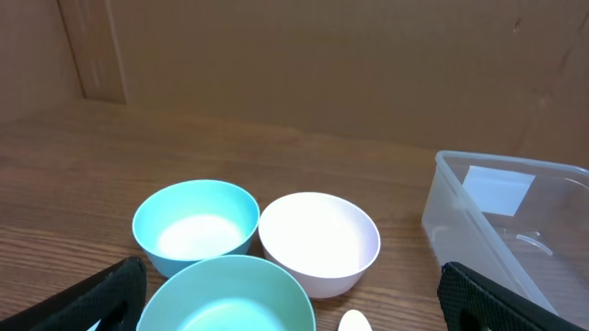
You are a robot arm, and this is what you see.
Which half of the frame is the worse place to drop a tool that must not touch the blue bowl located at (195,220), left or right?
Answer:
Left
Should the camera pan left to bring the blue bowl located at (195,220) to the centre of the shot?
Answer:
Yes
